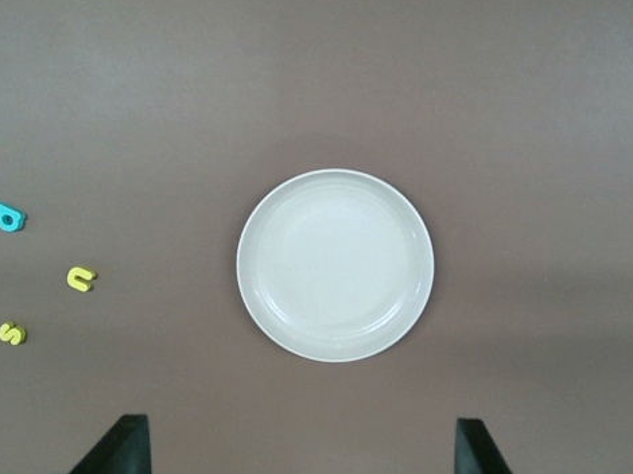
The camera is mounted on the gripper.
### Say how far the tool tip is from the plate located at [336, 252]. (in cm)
I estimate 37.9 cm.

